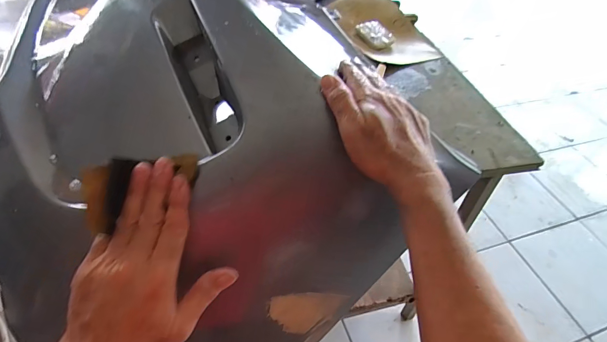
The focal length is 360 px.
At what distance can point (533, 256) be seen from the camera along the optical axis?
107.1 cm

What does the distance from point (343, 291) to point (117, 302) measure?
0.242 meters

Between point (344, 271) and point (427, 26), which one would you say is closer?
point (344, 271)

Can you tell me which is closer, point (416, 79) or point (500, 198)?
point (416, 79)

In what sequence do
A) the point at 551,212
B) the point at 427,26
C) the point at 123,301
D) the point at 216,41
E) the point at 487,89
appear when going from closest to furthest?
the point at 123,301 → the point at 216,41 → the point at 551,212 → the point at 487,89 → the point at 427,26

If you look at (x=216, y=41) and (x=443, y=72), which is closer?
(x=216, y=41)

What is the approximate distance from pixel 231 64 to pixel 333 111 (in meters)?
0.125

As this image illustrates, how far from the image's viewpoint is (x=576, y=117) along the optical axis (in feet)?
5.195

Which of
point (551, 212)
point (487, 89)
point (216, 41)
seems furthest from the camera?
point (487, 89)

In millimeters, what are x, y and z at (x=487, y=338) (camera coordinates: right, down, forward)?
(130, 118, 253)

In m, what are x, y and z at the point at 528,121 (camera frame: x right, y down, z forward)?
(0.994, -0.219, 1.584)

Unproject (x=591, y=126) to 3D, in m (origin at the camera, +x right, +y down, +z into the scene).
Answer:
(1.221, -0.186, 1.519)

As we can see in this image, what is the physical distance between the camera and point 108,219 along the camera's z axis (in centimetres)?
32.0

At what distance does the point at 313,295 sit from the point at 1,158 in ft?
1.369

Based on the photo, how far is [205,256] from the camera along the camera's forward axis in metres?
0.355

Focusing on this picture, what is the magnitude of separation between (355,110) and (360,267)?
0.625 ft

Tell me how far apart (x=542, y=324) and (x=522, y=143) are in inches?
27.10

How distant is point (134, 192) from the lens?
0.329 meters

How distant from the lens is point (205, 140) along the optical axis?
1.202 feet

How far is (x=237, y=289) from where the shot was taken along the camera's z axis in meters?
0.374

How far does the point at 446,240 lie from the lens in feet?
0.934

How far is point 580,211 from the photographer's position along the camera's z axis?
120.2 centimetres

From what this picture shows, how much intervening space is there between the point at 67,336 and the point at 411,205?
30.3 centimetres
